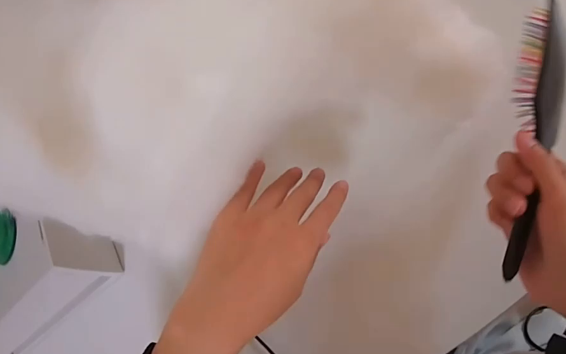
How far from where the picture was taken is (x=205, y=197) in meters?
0.267

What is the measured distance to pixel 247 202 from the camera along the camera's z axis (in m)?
0.293

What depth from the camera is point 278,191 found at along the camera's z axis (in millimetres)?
305

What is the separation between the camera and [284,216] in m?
0.273

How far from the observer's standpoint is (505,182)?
0.238 metres

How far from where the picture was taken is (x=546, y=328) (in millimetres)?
308

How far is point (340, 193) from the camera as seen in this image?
312 millimetres

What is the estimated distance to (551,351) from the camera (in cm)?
23.7

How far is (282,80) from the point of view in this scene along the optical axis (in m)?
0.225

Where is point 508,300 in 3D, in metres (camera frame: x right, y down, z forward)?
(0.204, 0.123, 0.310)
